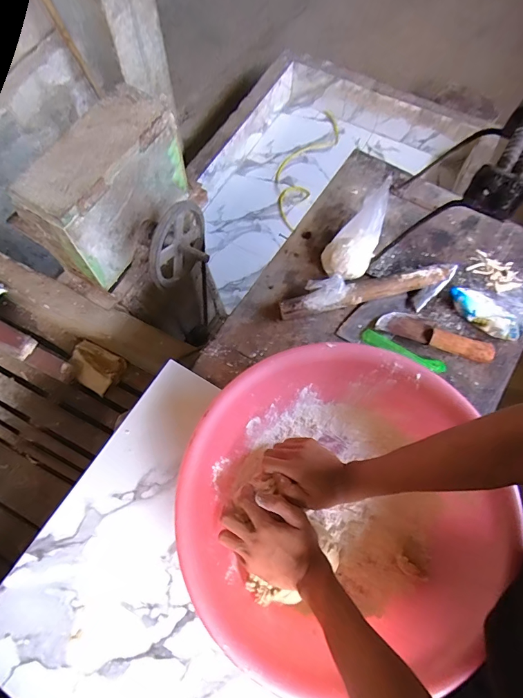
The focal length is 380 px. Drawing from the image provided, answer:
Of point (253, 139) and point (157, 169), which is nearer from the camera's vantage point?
point (157, 169)

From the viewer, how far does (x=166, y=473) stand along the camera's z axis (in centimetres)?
58.3

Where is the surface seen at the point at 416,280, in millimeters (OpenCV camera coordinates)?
(277, -119, 695)

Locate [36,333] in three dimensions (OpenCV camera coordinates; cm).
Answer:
(-65.5, -4.1, 113.7)

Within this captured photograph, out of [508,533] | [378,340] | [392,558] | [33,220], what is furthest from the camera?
[33,220]

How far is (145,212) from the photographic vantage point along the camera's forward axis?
3.010 ft

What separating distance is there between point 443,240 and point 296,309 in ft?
1.15

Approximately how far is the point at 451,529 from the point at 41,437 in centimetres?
98.4

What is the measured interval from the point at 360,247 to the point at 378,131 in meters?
1.73

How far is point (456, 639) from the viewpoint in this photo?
16.01 inches

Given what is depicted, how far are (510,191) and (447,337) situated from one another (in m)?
0.24

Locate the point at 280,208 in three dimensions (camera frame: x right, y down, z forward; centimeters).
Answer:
(9.6, -67.5, 192.3)

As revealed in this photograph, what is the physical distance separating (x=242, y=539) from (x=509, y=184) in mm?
554

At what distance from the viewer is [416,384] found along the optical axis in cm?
52.8

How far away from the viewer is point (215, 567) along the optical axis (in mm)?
457

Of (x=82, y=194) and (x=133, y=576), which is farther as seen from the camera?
(x=82, y=194)

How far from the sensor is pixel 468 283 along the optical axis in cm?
73.0

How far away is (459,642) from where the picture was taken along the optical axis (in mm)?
403

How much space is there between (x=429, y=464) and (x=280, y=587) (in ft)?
0.79

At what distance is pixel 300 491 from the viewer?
48.2 cm

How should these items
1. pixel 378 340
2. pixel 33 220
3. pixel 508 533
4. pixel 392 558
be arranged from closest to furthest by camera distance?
pixel 508 533
pixel 392 558
pixel 378 340
pixel 33 220

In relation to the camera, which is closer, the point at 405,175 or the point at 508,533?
the point at 508,533

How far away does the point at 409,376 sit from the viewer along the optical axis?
0.53 meters
